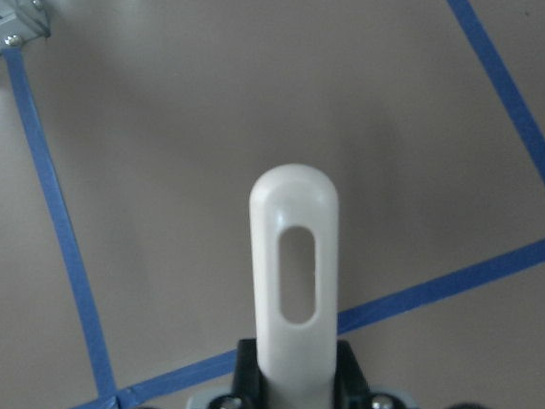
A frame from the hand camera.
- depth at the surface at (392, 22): 24 centimetres.
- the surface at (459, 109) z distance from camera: 23 centimetres.
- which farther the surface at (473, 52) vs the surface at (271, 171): The surface at (473, 52).
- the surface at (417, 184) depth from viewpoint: 22 centimetres.
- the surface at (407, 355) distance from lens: 21 centimetres.
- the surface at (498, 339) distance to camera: 21 centimetres.
